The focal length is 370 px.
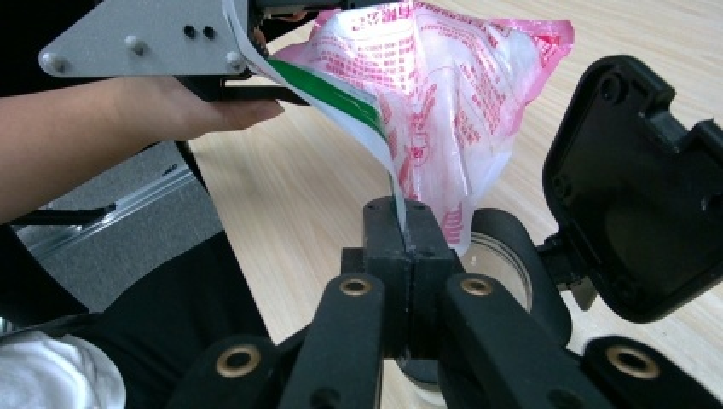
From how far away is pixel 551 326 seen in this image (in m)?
0.146

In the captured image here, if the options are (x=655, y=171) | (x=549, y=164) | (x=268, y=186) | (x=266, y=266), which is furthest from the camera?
(x=268, y=186)

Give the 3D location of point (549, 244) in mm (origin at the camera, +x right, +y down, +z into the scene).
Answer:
(85, 18, 166)

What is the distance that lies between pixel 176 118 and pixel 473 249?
19.2 centimetres

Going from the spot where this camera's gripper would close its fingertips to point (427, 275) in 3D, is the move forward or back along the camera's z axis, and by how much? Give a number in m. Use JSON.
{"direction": "back", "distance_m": 0.032}

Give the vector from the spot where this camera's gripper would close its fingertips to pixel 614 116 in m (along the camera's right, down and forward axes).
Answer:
(0.075, -0.035, 0.009)

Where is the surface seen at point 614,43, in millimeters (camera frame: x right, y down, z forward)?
(246, -156, 356)

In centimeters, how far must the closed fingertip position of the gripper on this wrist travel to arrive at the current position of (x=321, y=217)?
20.0

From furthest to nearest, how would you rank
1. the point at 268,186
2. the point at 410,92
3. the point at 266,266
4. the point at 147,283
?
the point at 147,283, the point at 268,186, the point at 266,266, the point at 410,92

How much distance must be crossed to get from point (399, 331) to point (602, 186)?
100 millimetres

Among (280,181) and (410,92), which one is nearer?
(410,92)

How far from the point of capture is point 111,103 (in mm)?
242

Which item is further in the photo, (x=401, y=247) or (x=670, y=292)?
(x=670, y=292)

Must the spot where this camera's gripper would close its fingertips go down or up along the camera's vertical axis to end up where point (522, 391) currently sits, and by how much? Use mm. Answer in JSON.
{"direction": "down", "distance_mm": 18}

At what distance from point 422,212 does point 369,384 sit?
0.216 ft

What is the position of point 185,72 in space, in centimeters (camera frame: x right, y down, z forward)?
(-7.1, -5.3, 14.9)

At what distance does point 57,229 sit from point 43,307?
3.805 ft

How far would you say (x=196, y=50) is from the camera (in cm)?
14.7

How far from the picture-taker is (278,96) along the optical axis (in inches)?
8.62

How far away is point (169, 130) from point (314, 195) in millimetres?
126

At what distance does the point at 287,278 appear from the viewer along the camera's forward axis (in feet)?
0.921

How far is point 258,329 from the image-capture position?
0.371 meters

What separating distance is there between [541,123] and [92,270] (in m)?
1.346

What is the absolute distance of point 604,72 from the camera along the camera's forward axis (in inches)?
4.80

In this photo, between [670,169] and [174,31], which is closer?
[670,169]

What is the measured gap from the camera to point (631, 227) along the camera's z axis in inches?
4.83

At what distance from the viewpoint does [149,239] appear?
3.911 feet
